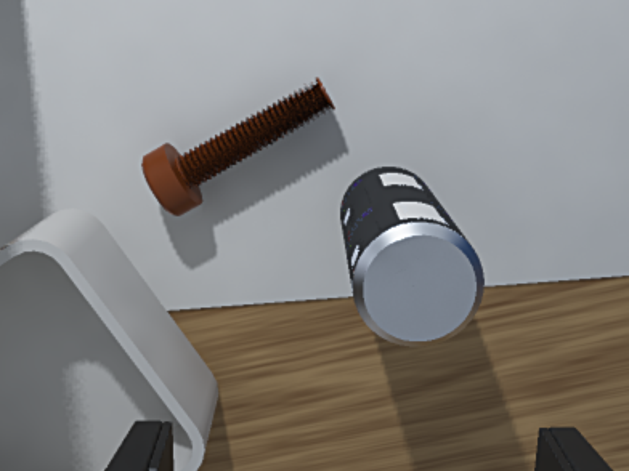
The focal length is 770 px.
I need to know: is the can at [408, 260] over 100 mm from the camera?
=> Yes
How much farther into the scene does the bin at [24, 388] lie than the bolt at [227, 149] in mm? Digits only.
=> 61
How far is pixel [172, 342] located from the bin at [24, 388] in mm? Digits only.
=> 104
